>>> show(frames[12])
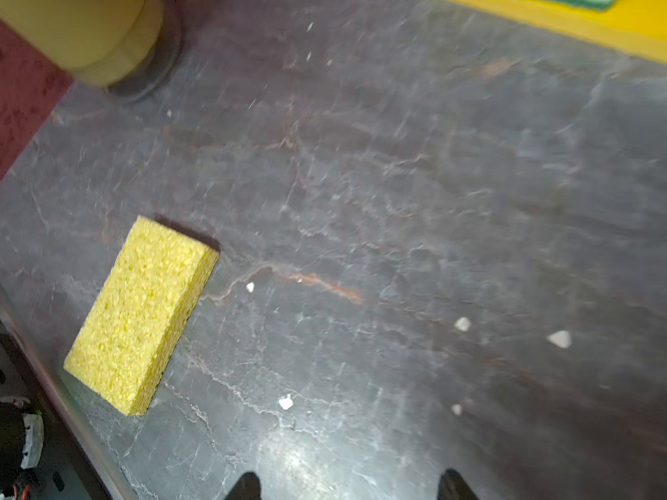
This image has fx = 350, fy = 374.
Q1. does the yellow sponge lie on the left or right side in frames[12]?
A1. left

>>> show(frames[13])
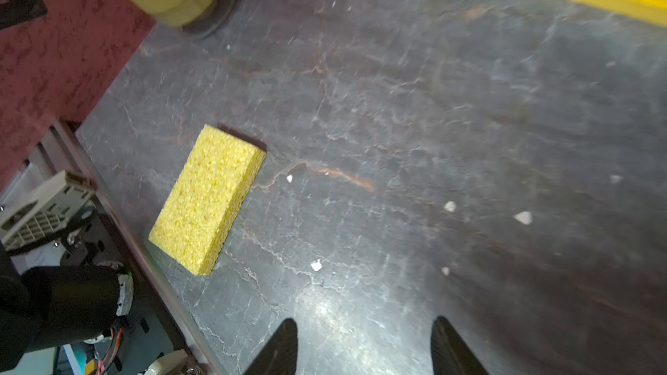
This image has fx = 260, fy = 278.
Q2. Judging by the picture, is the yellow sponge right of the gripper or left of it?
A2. left

